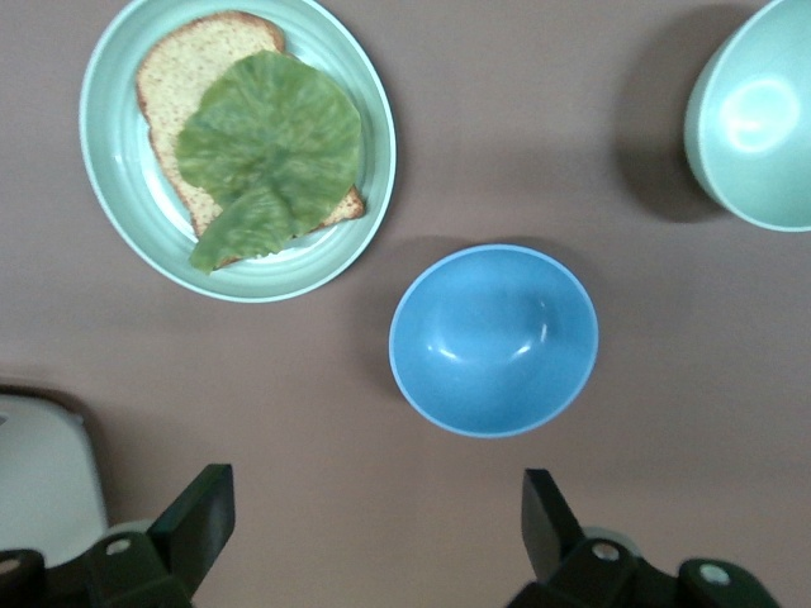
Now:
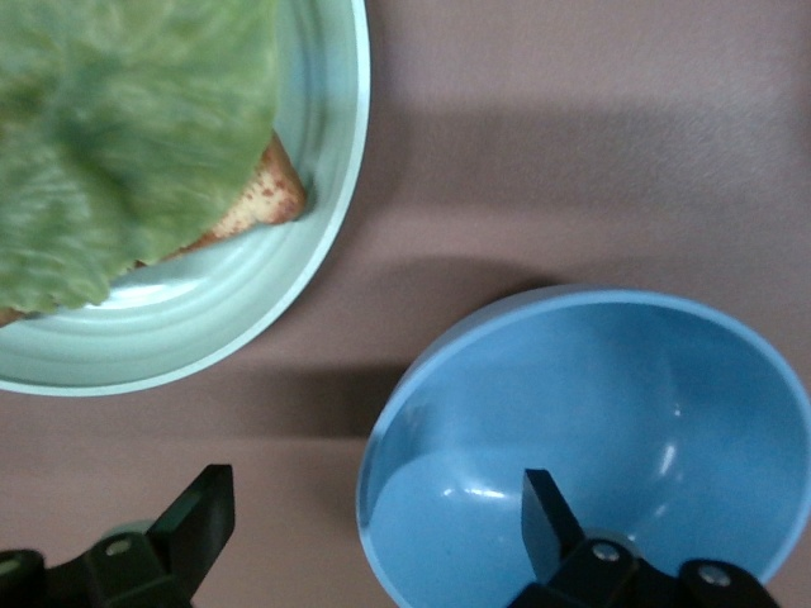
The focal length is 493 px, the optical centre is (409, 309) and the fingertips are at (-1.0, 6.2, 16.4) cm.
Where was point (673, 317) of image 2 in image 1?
[530, 259]
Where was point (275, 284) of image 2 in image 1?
[349, 248]
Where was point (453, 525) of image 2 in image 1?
[433, 371]
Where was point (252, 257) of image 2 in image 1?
[337, 236]
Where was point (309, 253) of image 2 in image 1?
[367, 233]
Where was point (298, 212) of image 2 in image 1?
[362, 213]
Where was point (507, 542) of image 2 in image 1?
[459, 380]
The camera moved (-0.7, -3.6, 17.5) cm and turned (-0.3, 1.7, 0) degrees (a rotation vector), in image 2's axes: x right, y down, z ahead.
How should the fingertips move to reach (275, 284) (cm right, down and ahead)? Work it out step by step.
In image 1: (349, 248)
Lens distortion: small
Without the rotation = (349, 248) rotated by (0.3, -1.7, 0) degrees = (334, 245)
Shift in x = 334 - 275 = 59 px
Pixels from centre = 334 - 409 = -75 px
Depth = (focal length * move right - pixels from centre * move ahead) / shift = (493 * (-0.7) - (-75) * 17.5) / 59 = (-345.1 - (-1312.5)) / 59 = 967.4 / 59 = 16.4 cm
Right of the camera = (x - centre x) * depth / focal length = (275 - 409) * 16.4 / 493 = -4.5 cm
Down from the camera = (y - centre y) * depth / focal length = (284 - 309) * 16.4 / 493 = -0.8 cm
From the fingertips = (right, down, depth) - fingertips = (-4.5, -0.8, 16.4) - (-1.0, 6.2, 16.4) = (-3.5, -7.0, 0.0) cm
Between the fingers? no
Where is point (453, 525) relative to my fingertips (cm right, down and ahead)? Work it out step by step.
In image 1: (433, 371)
Lens distortion: small
Without the rotation = (433, 371) rotated by (0.3, -1.7, 0) degrees = (418, 368)
Shift in y = 368 - 525 = -157 px
Pixels from centre = 368 - 309 = 59 px
Depth = (focal length * move down - pixels from centre * move ahead) / shift = (493 * (-3.6) - 59 * 17.5) / (-157) = (-1774.8 - 1032.5) / (-157) = -2807.3 / (-157) = 17.9 cm
Right of the camera = (x - centre x) * depth / focal length = (453 - 409) * 17.9 / 493 = 1.6 cm
Down from the camera = (y - centre y) * depth / focal length = (525 - 309) * 17.9 / 493 = 7.8 cm
From the fingertips = (right, down, depth) - fingertips = (1.6, 7.8, 17.9) - (-1.0, 6.2, 16.4) = (2.6, 1.6, 1.5) cm
Between the fingers? maybe
